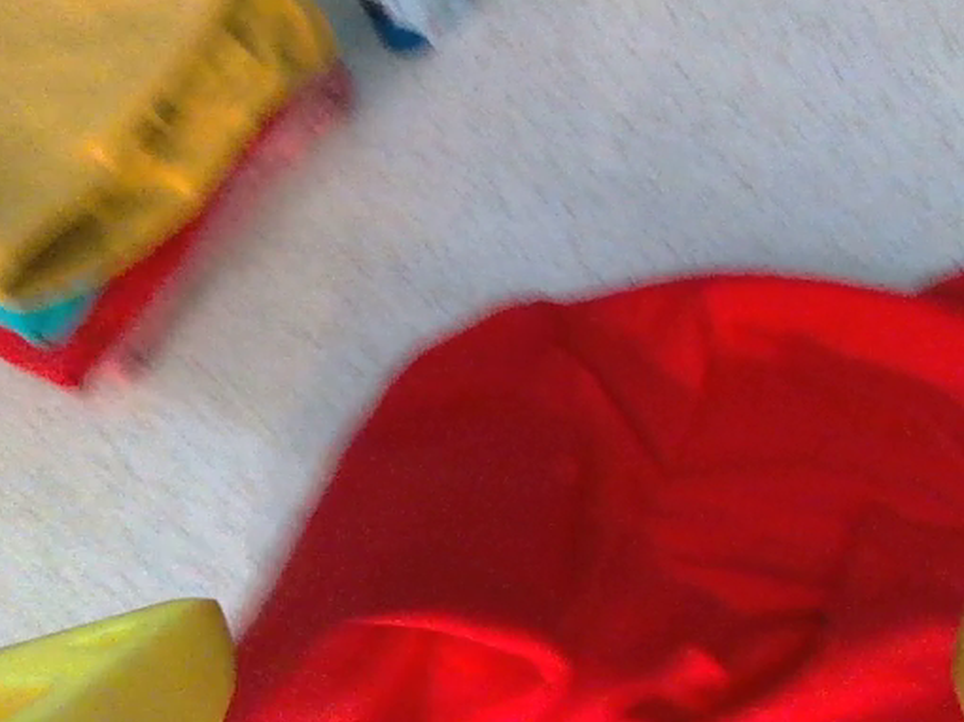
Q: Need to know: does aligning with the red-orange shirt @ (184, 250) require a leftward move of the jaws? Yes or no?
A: Yes
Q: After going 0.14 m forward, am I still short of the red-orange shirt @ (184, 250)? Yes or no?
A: Yes
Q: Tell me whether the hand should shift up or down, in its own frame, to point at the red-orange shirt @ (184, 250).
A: Down
